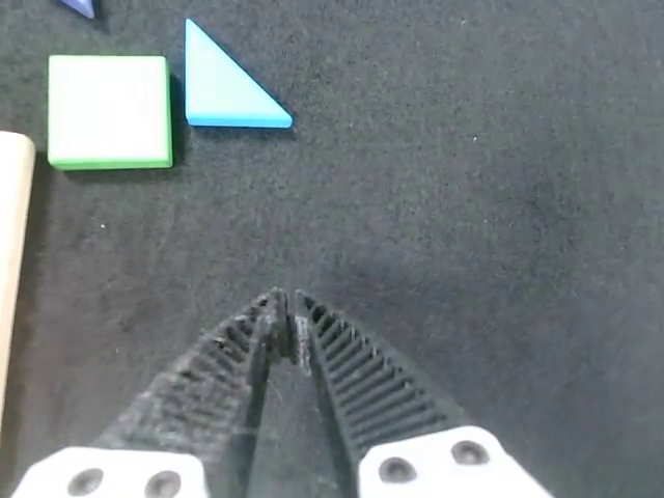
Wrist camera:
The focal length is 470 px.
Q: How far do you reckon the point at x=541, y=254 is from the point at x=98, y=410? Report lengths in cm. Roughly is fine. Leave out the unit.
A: 16
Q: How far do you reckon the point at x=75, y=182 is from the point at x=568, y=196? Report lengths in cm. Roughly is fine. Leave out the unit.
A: 18
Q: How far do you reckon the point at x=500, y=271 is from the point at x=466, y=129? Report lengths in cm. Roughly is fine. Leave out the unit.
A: 6
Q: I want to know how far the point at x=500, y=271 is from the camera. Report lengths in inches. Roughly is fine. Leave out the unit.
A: 7
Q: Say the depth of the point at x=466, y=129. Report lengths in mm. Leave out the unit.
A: 180
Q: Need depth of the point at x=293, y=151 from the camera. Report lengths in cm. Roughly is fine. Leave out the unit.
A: 17
